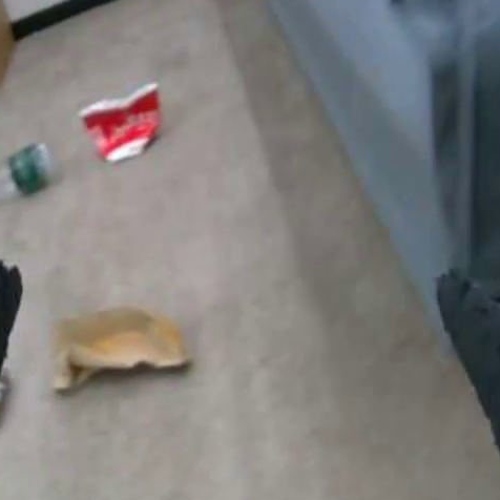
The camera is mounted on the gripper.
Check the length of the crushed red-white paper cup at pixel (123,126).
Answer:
148 millimeters
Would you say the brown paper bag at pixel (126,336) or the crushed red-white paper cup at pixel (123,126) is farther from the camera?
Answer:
The crushed red-white paper cup
